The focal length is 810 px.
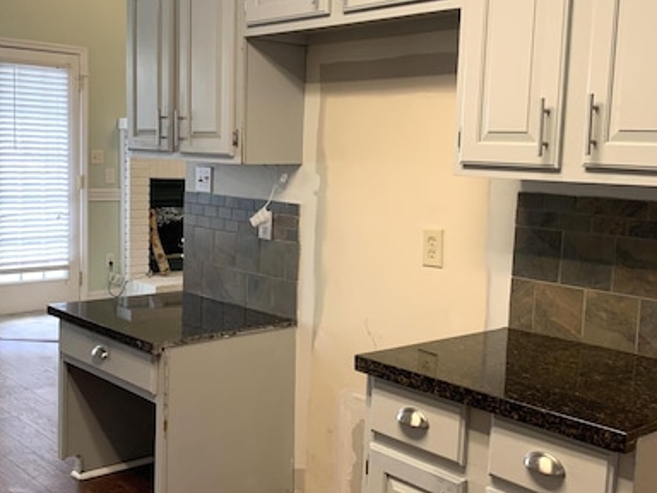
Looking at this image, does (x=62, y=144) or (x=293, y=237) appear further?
(x=62, y=144)

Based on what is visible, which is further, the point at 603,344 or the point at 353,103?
the point at 353,103

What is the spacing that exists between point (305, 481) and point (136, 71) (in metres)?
1.74

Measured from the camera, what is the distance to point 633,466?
1561mm

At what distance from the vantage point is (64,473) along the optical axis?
342 cm

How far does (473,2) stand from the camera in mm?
2046

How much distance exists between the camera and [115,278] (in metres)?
6.78

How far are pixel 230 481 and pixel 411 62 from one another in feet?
5.29

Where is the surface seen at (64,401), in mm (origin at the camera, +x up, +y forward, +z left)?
(-629, 3238, 1074)

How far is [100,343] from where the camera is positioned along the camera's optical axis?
2.94 m

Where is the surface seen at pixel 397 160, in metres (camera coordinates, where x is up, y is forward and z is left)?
(0.29, 2.69, -0.23)

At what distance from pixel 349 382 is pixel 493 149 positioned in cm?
118

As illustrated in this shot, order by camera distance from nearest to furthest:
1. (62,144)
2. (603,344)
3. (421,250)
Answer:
(603,344) → (421,250) → (62,144)

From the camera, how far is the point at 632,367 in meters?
2.01

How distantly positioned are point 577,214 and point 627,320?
1.01 ft

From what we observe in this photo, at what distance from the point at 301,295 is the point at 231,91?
80 cm

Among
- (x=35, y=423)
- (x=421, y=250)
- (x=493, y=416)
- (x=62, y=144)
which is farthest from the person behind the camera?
(x=62, y=144)

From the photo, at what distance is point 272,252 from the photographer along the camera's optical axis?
10.3 feet

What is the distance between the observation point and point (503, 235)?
2.39 meters

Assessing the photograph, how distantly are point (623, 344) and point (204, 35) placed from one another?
1.74 metres

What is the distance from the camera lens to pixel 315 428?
3033 millimetres

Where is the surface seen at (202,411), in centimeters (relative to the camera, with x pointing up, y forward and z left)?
(-58, 281, 44)
